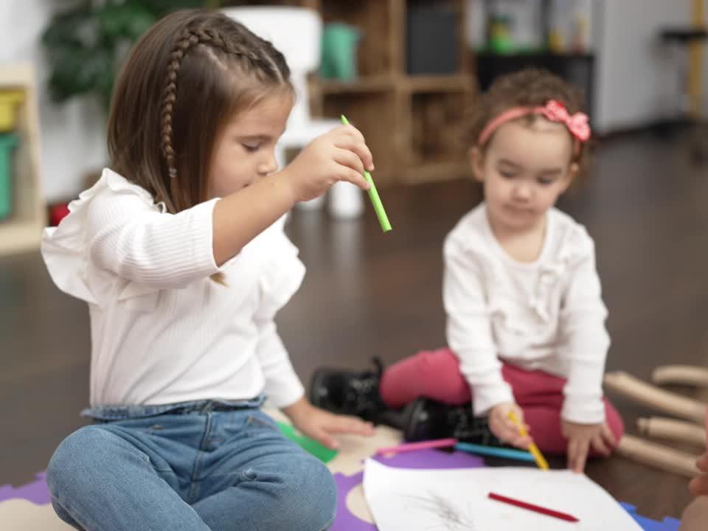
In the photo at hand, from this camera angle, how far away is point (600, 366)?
111 centimetres

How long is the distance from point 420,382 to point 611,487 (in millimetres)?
287

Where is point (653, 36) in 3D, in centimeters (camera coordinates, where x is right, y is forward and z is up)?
(218, 648, 166)

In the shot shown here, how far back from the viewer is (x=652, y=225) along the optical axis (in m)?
2.78

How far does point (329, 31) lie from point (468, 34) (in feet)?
3.66

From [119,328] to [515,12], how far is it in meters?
4.64

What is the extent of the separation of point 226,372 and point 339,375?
40 centimetres

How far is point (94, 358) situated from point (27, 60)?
228 centimetres

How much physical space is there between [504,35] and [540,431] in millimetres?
3773

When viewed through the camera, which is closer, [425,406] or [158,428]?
[158,428]

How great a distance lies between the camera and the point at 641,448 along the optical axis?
112 centimetres

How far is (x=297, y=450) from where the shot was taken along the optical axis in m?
0.90

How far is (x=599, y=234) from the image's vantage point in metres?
2.61

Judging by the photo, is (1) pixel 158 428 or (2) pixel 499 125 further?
(2) pixel 499 125

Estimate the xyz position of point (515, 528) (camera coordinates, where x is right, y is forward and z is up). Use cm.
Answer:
(16, 91, -27)

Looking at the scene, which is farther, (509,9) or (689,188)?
(509,9)

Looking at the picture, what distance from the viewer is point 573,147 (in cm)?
118

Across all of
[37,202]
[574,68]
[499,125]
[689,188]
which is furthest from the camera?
[574,68]

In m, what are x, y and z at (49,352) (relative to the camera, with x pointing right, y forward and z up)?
(-0.53, 1.54, -0.15)

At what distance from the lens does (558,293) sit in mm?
1163

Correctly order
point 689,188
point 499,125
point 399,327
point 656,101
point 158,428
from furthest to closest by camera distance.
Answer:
1. point 656,101
2. point 689,188
3. point 399,327
4. point 499,125
5. point 158,428

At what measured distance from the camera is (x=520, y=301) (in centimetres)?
118

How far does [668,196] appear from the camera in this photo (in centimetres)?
341
